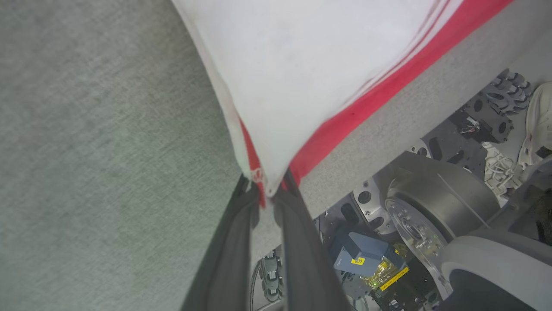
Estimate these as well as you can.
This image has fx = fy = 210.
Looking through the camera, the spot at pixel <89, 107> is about 9 cm away.
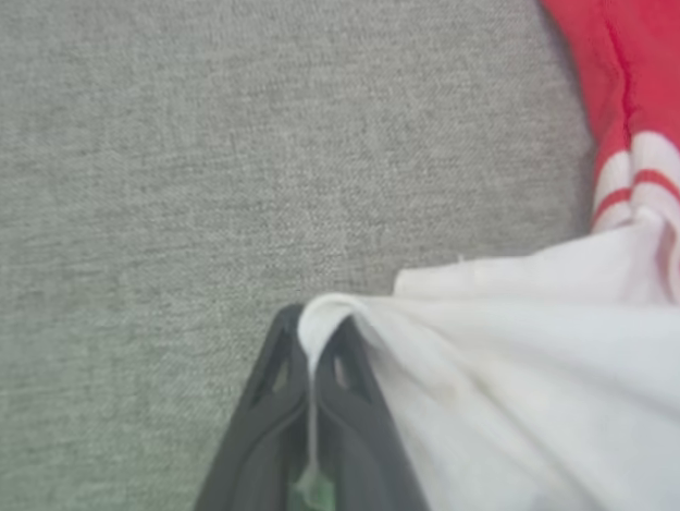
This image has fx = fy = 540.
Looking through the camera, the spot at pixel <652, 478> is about 9 cm away.
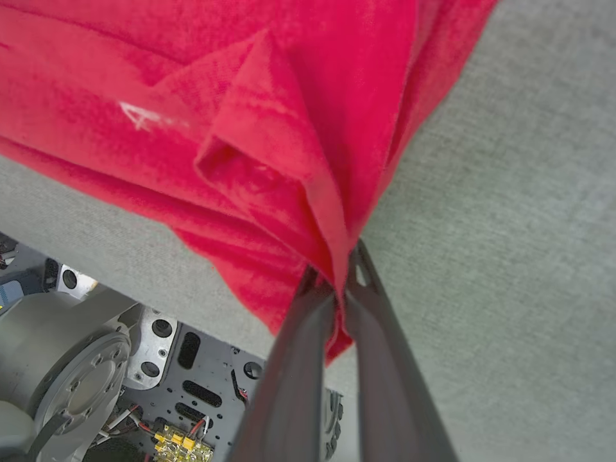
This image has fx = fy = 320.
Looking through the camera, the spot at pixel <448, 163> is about 9 cm away.
